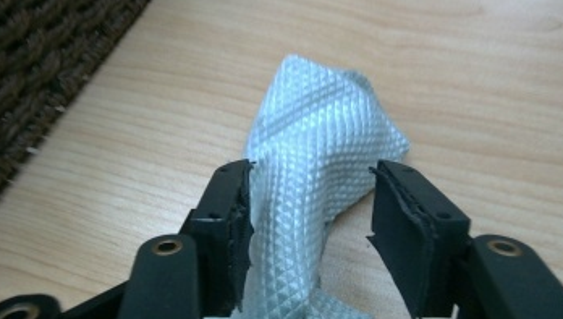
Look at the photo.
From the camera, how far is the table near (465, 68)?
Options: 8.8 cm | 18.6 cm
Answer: 18.6 cm
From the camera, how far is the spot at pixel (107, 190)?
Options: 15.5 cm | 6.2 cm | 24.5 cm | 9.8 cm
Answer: 15.5 cm
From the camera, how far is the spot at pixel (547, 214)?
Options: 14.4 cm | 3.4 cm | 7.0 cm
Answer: 14.4 cm
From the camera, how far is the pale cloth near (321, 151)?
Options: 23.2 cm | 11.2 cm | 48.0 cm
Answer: 11.2 cm
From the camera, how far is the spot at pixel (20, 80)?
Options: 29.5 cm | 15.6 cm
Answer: 15.6 cm
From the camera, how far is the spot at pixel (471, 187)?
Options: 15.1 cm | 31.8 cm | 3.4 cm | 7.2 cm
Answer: 15.1 cm
